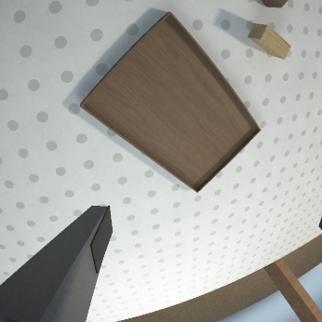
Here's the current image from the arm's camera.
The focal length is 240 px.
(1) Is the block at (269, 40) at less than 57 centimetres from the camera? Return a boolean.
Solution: True
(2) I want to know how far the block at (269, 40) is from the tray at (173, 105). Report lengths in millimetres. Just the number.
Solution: 165
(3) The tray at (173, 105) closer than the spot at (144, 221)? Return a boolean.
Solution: True
